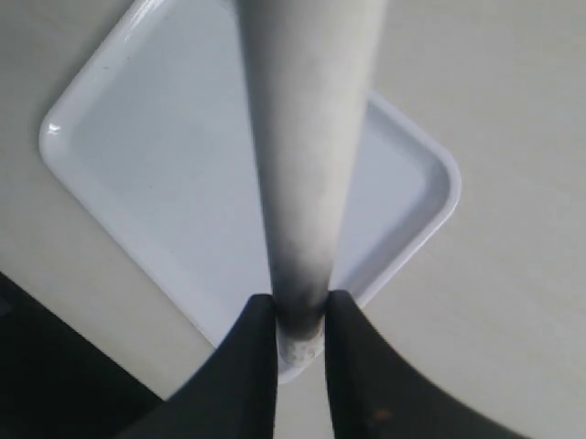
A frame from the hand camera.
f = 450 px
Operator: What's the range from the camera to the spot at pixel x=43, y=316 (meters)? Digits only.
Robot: 0.349
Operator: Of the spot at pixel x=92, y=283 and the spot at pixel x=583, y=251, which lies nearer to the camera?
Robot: spot at pixel x=583, y=251
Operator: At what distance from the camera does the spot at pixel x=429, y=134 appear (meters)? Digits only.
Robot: 0.287
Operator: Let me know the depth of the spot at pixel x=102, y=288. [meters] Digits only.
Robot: 0.338
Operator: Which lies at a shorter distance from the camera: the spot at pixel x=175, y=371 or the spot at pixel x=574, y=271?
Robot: spot at pixel x=574, y=271
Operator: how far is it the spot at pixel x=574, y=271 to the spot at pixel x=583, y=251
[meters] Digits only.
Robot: 0.013
